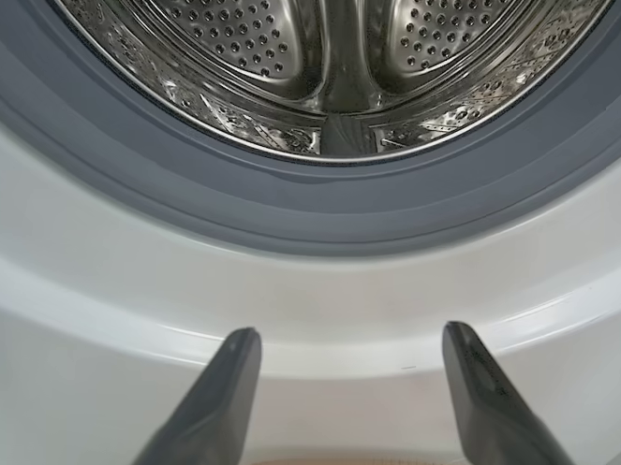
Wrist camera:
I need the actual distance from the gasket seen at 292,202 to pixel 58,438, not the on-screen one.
around 23.1 centimetres
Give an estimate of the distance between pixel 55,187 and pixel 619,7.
around 24.8 centimetres
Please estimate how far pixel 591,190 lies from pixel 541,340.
around 8.8 centimetres
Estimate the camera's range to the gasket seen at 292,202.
around 22.0 centimetres
